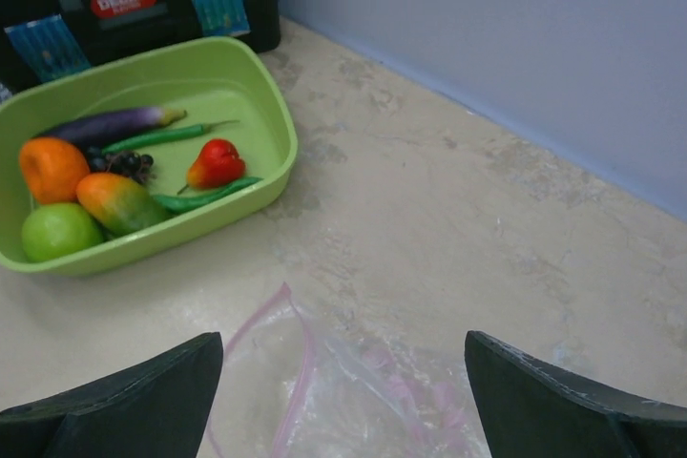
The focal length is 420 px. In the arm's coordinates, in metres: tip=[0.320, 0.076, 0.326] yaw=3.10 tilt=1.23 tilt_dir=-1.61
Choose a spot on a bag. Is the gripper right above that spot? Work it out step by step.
Bag: at (364, 396)
Where the gripper would land: (345, 415)
Offset right in the picture ≈ 0.021 m
Offset up in the picture ≈ 0.018 m
Picture right, in the arm's axes = (cos(yaw), sin(yaw)) = (cos(3.10), sin(3.10)) = (-0.999, 0.042)
Picture up, in the arm's axes = (-sin(yaw), cos(yaw)) = (-0.042, -0.999)
Move = offset right × picture right + offset up × picture up = 0.021 × (-0.999, 0.042) + 0.018 × (-0.042, -0.999) = (-0.022, -0.017) m
Target = tip + move = (0.320, 0.076) + (-0.022, -0.017) = (0.298, 0.059) m
Length of the move = √((-0.022)² + (-0.017)²) = 0.028 m
Lined up (within 0.02 m)? 0.028 ≥ 0.02, so no
